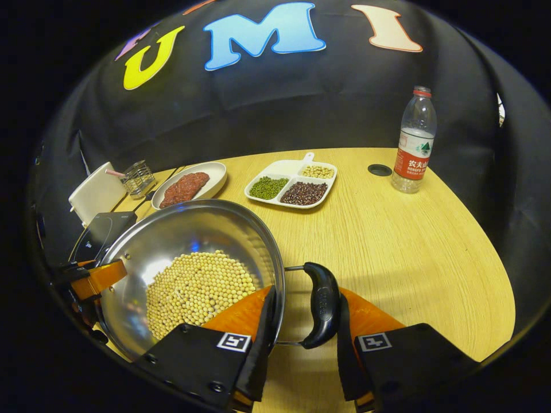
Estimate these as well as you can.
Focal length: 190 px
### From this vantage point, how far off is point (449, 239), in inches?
7.2 in.

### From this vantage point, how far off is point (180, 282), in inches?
8.1 in.

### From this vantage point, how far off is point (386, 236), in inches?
9.0 in.

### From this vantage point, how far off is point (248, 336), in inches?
2.7 in.

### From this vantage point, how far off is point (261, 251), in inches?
7.1 in.

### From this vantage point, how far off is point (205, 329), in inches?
2.7 in.

